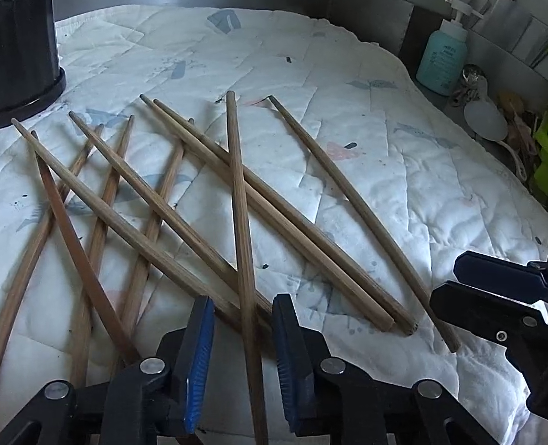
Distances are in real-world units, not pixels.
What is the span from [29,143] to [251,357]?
0.216m

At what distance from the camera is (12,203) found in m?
0.146

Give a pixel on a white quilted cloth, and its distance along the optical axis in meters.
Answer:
[401,171], 0.238 meters

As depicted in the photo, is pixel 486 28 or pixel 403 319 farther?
pixel 486 28

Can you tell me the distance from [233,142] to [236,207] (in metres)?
0.057

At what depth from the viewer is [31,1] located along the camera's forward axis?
150 millimetres

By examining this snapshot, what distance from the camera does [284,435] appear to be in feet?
0.345

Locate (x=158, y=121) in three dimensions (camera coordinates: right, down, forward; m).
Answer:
(-0.086, -0.076, 0.225)

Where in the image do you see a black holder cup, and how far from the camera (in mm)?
[5, 58], 161 mm

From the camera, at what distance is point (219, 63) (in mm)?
318

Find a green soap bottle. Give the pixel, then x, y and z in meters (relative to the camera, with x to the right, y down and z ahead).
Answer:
(446, 58), at (0.274, -0.251, 0.404)

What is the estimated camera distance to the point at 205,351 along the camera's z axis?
0.095 meters

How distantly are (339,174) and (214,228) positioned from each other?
92mm

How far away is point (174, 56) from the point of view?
0.316 metres

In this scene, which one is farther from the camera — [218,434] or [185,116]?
[185,116]

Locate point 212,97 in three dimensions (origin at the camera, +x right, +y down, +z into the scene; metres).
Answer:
(-0.052, -0.108, 0.262)

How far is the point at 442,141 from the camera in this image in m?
0.300

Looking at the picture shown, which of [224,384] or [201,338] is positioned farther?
[224,384]

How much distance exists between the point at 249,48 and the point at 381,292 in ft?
1.103

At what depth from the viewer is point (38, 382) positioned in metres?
0.093
